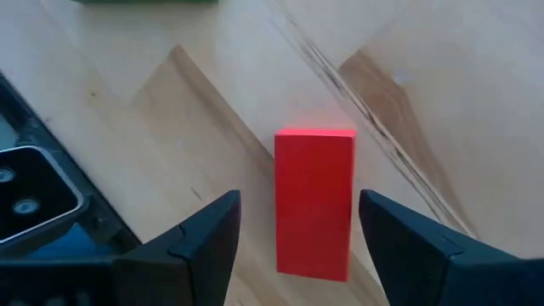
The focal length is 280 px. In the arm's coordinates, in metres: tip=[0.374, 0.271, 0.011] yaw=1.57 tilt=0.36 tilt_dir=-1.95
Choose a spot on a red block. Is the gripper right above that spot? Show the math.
Red block: pixel (314, 151)
Where the gripper would land: (304, 200)
Error right in the picture ≈ 0.004 m
Error up in the picture ≈ 0.021 m
Picture right, in the arm's axes = (cos(yaw), sin(yaw)) = (cos(1.57), sin(1.57)) = (0.001, 1.000)
Picture up, in the arm's axes = (-sin(yaw), cos(yaw)) = (-1.000, 0.001)
Move = error right × picture right + error up × picture up = 0.004 × (0.001, 1.000) + 0.021 × (-1.000, 0.001) = (-0.021, 0.004) m
Goal = tip + move = (0.374, 0.271) + (-0.021, 0.004) = (0.353, 0.275) m
Length of the move = √((-0.021)² + 0.004²) = 0.021 m
Lined up (within 0.02 m)? 0.021 ≥ 0.02, so no
